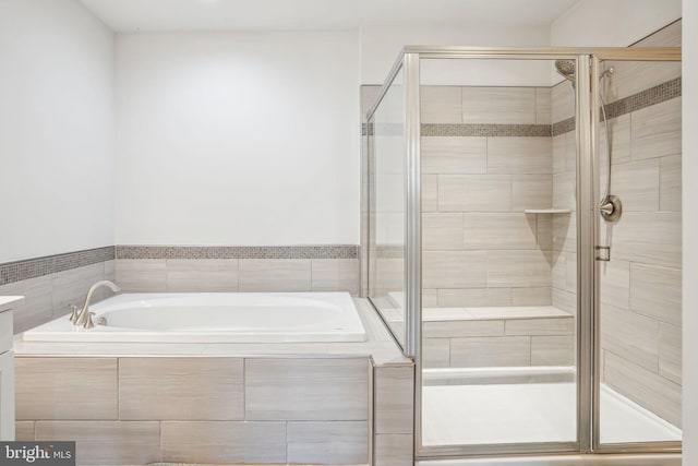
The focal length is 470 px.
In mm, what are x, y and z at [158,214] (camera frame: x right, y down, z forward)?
(-1382, -135, 3393)

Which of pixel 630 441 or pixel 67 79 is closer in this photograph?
pixel 630 441

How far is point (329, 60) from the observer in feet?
11.1

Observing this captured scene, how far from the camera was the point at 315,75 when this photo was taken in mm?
3391

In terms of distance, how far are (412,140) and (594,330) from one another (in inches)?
43.9

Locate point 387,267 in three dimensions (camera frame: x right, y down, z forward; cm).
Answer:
(21, 19, 257)

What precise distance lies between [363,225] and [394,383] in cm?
157

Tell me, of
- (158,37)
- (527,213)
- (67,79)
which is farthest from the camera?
(158,37)

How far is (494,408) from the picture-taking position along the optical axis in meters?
2.02

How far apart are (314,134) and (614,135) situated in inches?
78.4

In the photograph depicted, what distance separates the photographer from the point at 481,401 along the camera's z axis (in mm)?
2020

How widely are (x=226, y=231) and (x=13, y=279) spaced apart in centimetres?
135

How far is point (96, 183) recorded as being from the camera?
3.12 m

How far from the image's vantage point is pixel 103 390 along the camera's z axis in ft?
6.73

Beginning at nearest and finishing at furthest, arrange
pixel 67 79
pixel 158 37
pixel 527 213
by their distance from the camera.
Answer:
pixel 527 213 < pixel 67 79 < pixel 158 37

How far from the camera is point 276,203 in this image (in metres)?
3.41

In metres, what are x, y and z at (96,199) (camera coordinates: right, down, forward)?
(-1.69, -0.23, 3.12)

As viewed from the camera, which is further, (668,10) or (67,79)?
(67,79)

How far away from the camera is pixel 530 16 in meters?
3.16

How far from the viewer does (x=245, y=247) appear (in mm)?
3406

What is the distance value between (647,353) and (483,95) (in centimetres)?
131

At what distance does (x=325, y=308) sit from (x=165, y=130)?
5.66 ft

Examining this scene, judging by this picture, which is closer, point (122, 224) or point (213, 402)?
point (213, 402)
